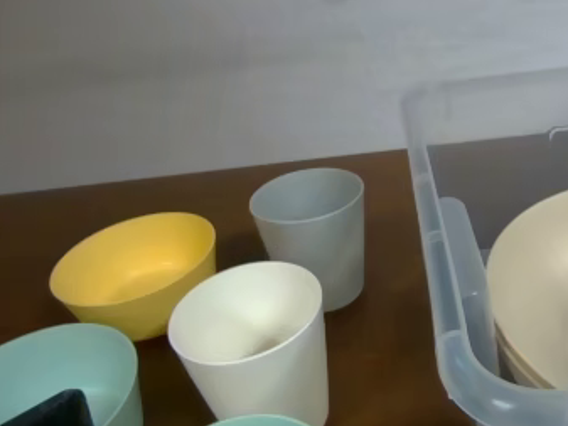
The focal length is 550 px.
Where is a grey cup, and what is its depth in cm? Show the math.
Position in the image: (302, 223)
Edge pixels: (262, 239), (363, 239)
Apparent size = 363 - 262 = 101 px
Real size: about 6.7 cm
Distance = focal length * real size / apparent size = 550 * 6.7 / 101 = 36.5 cm
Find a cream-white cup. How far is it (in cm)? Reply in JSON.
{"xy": [246, 320], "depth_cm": 30.9}
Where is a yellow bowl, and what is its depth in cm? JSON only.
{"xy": [122, 278], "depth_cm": 44.4}
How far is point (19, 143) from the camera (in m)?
0.628
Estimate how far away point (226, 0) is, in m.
0.551
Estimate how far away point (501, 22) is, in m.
0.556
